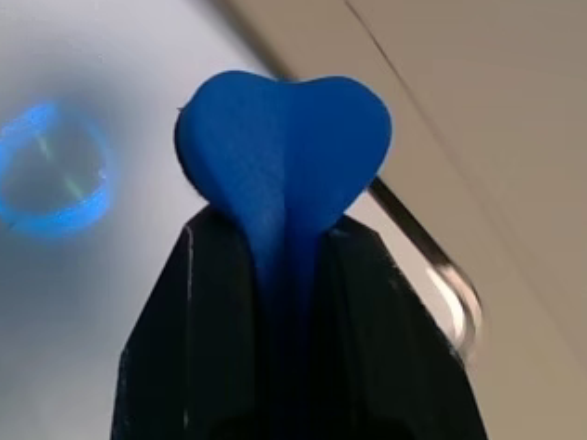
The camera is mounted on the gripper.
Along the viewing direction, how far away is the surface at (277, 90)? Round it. ~5 in
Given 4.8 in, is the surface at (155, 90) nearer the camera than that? no
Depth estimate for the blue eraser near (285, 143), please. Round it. ~5 in
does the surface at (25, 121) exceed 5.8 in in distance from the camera yes
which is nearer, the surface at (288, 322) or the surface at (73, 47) the surface at (288, 322)
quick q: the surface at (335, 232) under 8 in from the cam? yes
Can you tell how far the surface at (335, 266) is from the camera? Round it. ~4 in
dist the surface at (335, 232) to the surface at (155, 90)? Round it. ~5 in
